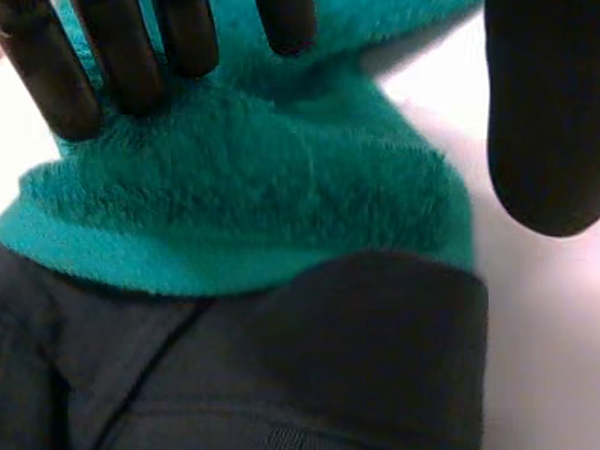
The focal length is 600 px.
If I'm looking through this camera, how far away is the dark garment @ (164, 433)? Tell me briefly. The camera sees the dark garment @ (164, 433) at a depth of 11.5 centimeters.
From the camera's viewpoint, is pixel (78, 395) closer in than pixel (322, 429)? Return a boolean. False
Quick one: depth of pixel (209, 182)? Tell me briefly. Looking through the camera, pixel (209, 182) is about 14.4 centimeters away.
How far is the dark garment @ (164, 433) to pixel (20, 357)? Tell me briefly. From the dark garment @ (164, 433) to pixel (20, 357) it is 4.0 centimeters.
